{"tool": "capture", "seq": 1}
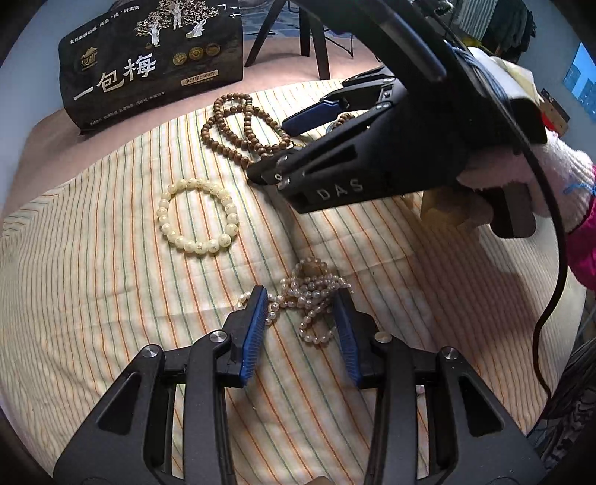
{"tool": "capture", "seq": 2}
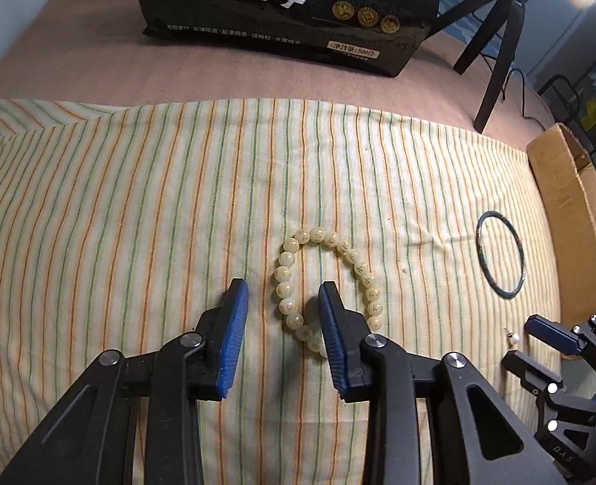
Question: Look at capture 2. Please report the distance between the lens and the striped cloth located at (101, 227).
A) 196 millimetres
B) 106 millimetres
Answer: B) 106 millimetres

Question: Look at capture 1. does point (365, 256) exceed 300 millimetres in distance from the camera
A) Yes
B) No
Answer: B) No

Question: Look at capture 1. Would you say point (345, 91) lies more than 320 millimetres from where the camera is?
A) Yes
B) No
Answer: B) No

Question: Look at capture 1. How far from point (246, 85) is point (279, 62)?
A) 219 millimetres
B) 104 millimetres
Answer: B) 104 millimetres

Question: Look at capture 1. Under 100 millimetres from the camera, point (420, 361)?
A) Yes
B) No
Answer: A) Yes

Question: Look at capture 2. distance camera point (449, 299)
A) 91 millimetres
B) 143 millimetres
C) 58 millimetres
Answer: B) 143 millimetres

